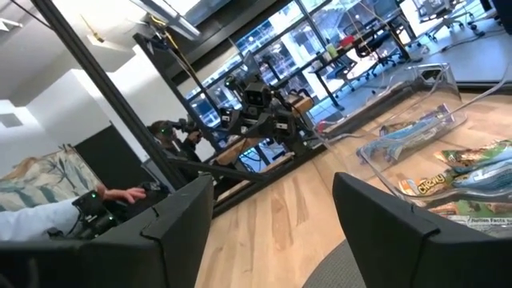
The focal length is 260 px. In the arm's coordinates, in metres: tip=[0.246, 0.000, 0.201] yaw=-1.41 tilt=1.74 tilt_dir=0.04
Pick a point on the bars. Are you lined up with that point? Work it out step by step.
Bars: pixel (448, 171)
Going straight down, the gripper lands: below the picture
Error right in the picture ≈ 0.161 m
Error up in the picture ≈ 0.215 m
Picture right, in the arm's axes = (cos(yaw), sin(yaw)) = (cos(-1.41), sin(-1.41)) = (0.160, -0.987)
Picture up, in the arm's axes = (-sin(yaw), cos(yaw)) = (0.987, 0.160)
Move = error right × picture right + error up × picture up = 0.161 × (0.160, -0.987) + 0.215 × (0.987, 0.160) = (0.238, -0.125) m
Goal = tip + move = (0.246, 0.000) + (0.238, -0.125) = (0.484, -0.125) m
Length of the move = √(0.238² + (-0.125)²) = 0.269 m
Lined up (within 0.02 m)? 0.269 ≥ 0.02, so no
